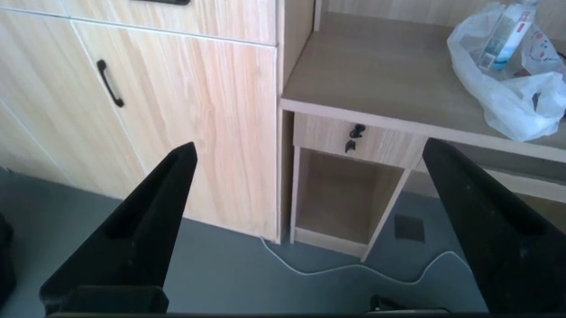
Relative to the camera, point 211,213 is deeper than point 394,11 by 17.1 cm.
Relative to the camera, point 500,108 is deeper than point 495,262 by 46.8 cm.
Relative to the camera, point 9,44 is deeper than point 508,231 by 61.1 cm.
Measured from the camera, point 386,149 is 66.1 cm away.
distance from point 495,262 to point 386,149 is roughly 60.0 cm
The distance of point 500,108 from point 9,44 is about 107.9 cm.
